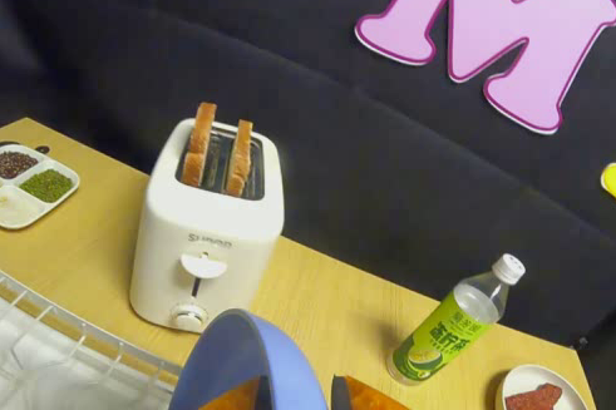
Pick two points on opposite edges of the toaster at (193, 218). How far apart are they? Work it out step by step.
Physical size ≈ 11.8 cm
Edge pixels: (144, 198), (273, 252)
Apparent size = √((273 − 144)² + (252 − 198)²) = 140 px
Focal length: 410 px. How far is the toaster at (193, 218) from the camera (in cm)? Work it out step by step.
Distance = focal length × physical size ÷ apparent size = 410 × 11.8 ÷ 140 = 34.6 cm
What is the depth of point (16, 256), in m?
0.371
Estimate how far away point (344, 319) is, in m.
0.512
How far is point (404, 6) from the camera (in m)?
0.468
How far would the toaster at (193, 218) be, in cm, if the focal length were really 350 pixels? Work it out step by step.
Distance = focal length × physical size ÷ apparent size = 350 × 11.8 ÷ 140 = 29.5 cm
